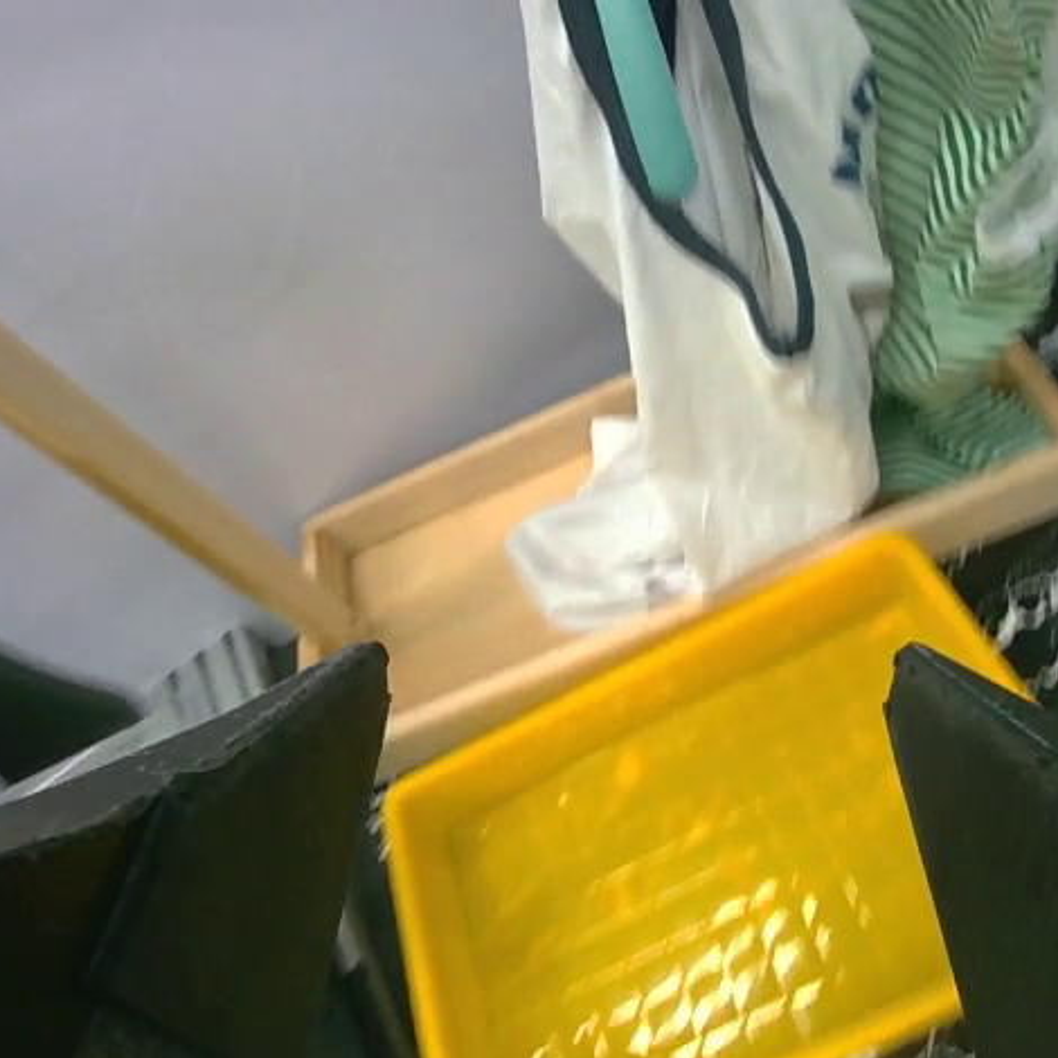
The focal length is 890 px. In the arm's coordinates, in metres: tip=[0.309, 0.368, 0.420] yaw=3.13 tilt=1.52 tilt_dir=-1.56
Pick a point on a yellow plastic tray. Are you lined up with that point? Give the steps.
Yellow plastic tray: at (662, 879)
Spot straight below the gripper: (883, 1006)
Gap right in the picture ≈ -0.125 m
Gap up in the picture ≈ 0.088 m
Picture right, in the arm's axes = (cos(yaw), sin(yaw)) = (cos(3.13), sin(3.13)) = (-1.000, 0.012)
Picture up, in the arm's axes = (-sin(yaw), cos(yaw)) = (-0.012, -1.000)
Move = gap right × picture right + gap up × picture up = -0.125 × (-1.000, 0.012) + 0.088 × (-0.012, -1.000) = (0.124, -0.089) m
Goal = tip + move = (0.309, 0.368) + (0.124, -0.089) = (0.433, 0.279) m
Length of the move = √(0.124² + (-0.089)²) = 0.153 m
Lined up (within 0.02 m)? 0.153 ≥ 0.02, so no
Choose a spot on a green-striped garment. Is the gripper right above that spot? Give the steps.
Green-striped garment: at (998, 88)
Spot straight below the gripper: (883, 1006)
Gap right in the picture ≈ 0.130 m
Gap up in the picture ≈ 0.306 m
Picture right, in the arm's axes = (cos(yaw), sin(yaw)) = (cos(3.13), sin(3.13)) = (-1.000, 0.012)
Picture up, in the arm's axes = (-sin(yaw), cos(yaw)) = (-0.012, -1.000)
Move = gap right × picture right + gap up × picture up = 0.130 × (-1.000, 0.012) + 0.306 × (-0.012, -1.000) = (-0.134, -0.304) m
Goal = tip + move = (0.309, 0.368) + (-0.134, -0.304) = (0.175, 0.064) m
Length of the move = √((-0.134)² + (-0.304)²) = 0.332 m
Lined up (within 0.02 m)? 0.332 ≥ 0.02, so no
